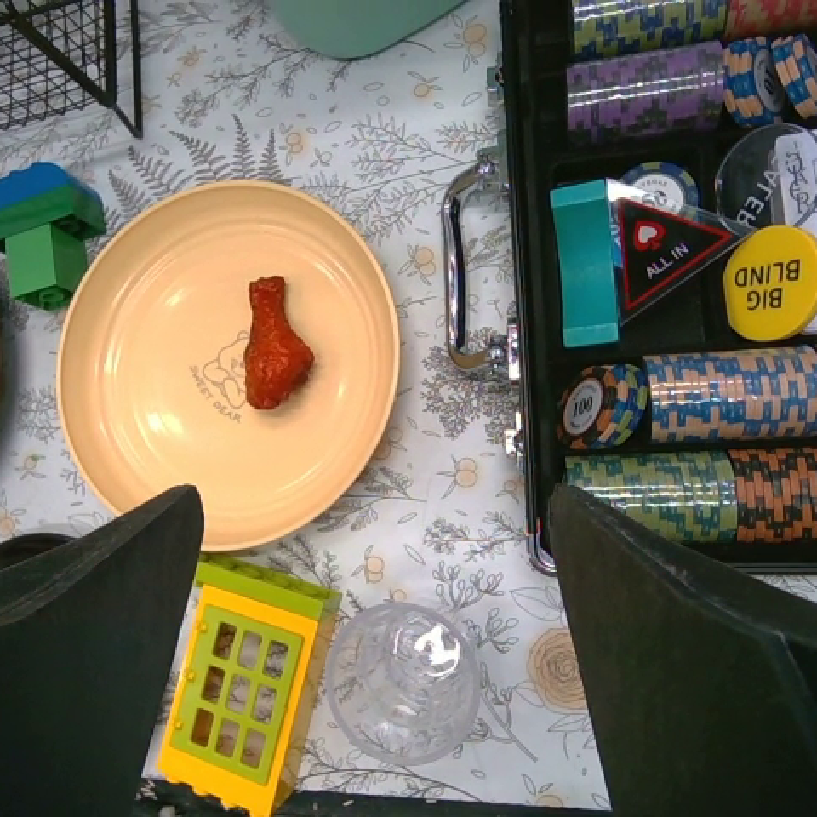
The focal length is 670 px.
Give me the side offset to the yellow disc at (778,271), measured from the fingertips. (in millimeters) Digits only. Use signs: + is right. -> +171
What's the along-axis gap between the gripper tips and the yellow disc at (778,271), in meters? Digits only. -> 0.148
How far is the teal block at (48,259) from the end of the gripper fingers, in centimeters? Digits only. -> 31.9
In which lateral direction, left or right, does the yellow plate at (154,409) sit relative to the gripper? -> left
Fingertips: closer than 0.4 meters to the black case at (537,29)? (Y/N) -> Y
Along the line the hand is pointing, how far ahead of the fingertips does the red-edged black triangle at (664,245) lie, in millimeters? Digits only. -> 180
